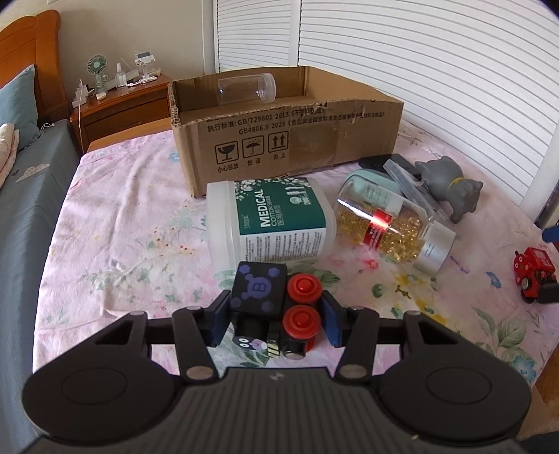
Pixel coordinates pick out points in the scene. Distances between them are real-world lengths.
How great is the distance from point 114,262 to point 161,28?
1.41 m

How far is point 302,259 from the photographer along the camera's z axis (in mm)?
177

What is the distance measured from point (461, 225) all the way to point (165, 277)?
0.28m

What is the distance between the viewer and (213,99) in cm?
38.3

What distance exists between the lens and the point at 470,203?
0.20 m

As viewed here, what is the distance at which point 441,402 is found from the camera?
0.04 meters

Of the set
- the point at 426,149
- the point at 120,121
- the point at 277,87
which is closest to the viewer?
the point at 426,149

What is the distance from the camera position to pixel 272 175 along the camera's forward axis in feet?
0.82

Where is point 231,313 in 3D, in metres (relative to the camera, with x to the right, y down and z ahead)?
(-0.023, 0.039, 0.126)

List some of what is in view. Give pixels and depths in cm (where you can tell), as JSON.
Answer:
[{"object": "capsule bottle", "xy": [391, 230], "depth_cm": 16.8}, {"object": "cardboard box", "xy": [314, 139], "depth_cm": 23.9}, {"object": "clear jar", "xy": [246, 92]}, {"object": "black toy vehicle", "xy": [260, 290], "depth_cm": 12.9}, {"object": "white medical cotton swab tub", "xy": [272, 220], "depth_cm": 15.8}, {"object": "nightstand", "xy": [122, 104], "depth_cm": 80.0}]

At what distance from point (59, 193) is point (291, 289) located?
72.4 centimetres

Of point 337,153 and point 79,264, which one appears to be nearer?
point 79,264

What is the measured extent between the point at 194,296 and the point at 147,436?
13.3 centimetres

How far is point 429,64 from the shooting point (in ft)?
1.28

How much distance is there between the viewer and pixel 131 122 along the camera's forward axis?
877mm

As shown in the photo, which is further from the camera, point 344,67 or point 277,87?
point 344,67

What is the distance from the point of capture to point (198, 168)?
211 mm

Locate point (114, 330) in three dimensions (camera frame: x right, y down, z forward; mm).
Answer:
(-57, 33, 74)
